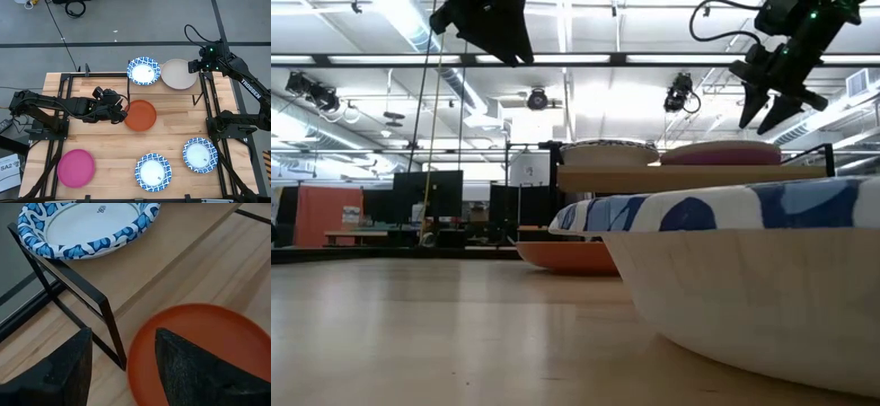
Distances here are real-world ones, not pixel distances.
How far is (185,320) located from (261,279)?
0.518 ft

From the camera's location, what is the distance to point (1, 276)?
166.1 centimetres

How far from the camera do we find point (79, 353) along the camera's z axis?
77mm

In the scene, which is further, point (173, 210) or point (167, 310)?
point (167, 310)

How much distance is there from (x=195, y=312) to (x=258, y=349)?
96mm

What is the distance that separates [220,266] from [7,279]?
1.59m

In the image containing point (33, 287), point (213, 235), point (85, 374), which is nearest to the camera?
point (85, 374)

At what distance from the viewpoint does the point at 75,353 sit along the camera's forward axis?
77mm

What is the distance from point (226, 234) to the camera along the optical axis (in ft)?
1.65

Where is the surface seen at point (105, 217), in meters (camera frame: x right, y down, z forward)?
(-0.043, -0.122, 0.336)

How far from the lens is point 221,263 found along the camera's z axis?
46.2 cm

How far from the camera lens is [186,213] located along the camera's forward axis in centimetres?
32.4

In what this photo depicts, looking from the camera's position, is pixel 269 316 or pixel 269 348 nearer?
pixel 269 348

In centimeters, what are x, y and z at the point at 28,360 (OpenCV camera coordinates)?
(-18.0, 9.5, 39.0)

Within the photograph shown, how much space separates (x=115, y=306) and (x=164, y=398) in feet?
0.51

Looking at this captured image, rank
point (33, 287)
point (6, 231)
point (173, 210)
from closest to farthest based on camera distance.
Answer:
point (173, 210) → point (33, 287) → point (6, 231)

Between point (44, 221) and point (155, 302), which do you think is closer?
point (44, 221)

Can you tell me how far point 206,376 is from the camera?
67mm

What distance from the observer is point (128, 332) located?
402 millimetres

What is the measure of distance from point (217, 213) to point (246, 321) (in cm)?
15.6

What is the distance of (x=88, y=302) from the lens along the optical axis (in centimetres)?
26.2

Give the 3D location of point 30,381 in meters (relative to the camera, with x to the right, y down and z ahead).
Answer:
(-0.026, 0.019, 0.058)

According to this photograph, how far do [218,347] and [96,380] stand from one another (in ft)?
0.60
